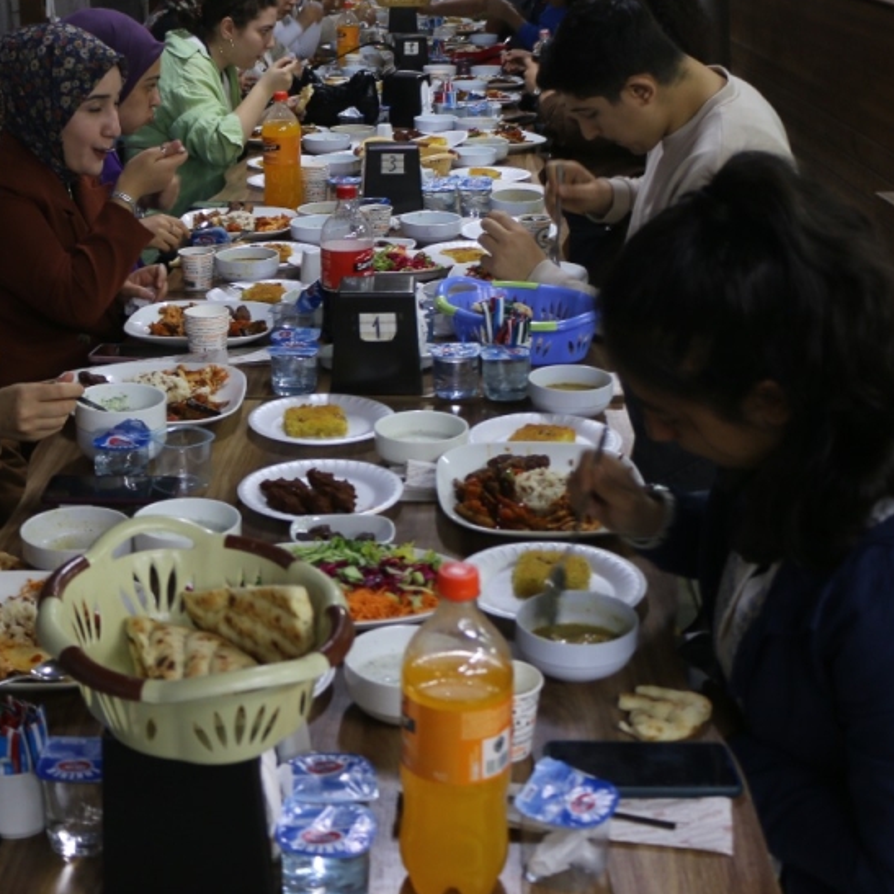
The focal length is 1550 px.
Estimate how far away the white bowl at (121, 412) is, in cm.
247.8
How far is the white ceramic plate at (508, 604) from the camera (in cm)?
194.2
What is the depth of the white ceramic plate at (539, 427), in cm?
243.8
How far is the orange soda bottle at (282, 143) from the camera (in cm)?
429.3
